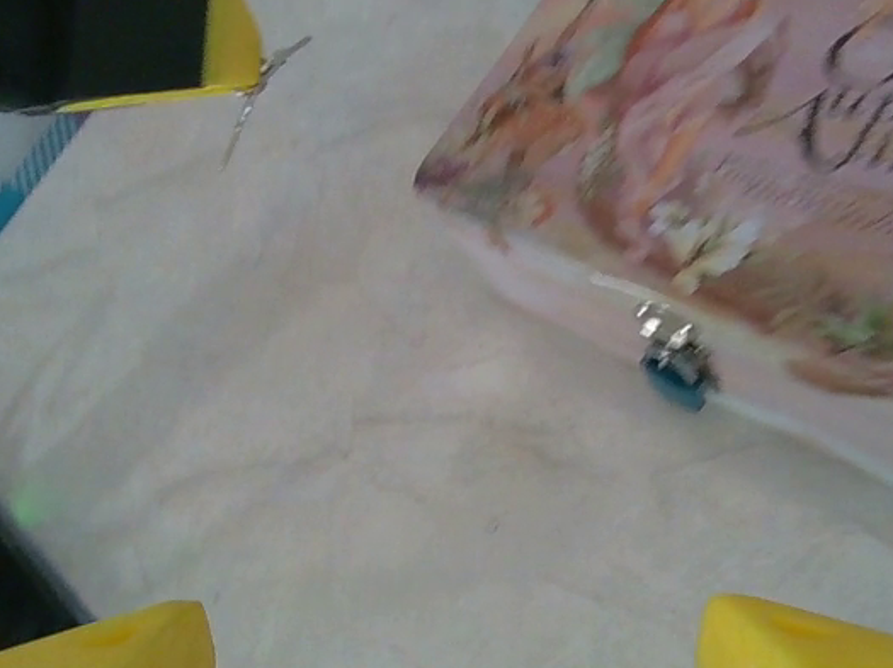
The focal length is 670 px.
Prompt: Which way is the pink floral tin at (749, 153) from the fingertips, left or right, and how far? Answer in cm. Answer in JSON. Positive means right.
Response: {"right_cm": 10.2}

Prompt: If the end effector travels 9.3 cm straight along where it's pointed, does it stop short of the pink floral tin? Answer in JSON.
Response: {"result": true}

